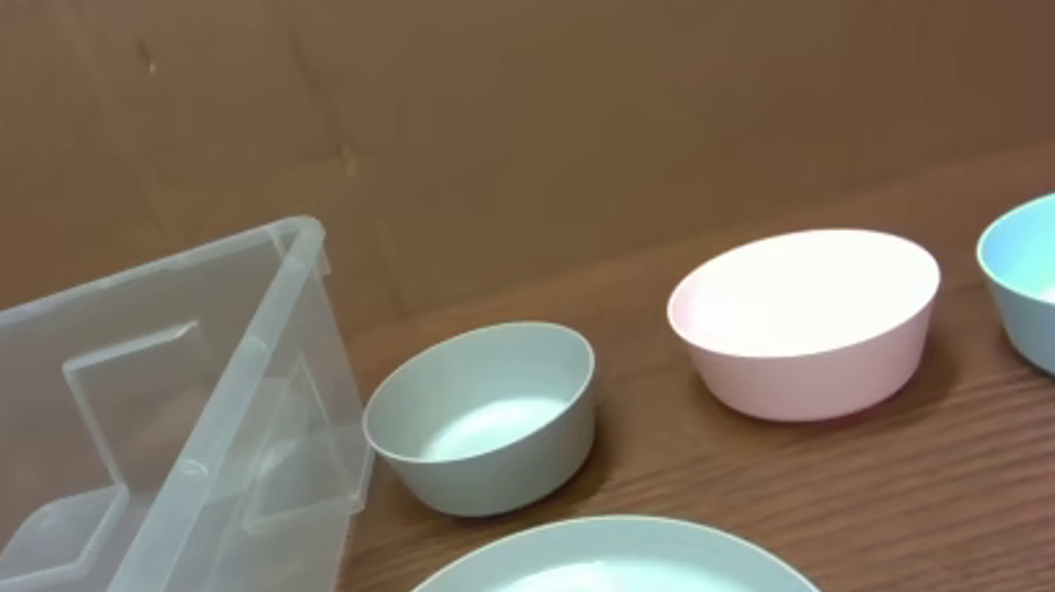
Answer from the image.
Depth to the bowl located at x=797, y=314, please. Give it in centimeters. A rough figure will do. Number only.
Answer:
44
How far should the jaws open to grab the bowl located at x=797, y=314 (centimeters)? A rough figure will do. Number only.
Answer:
11
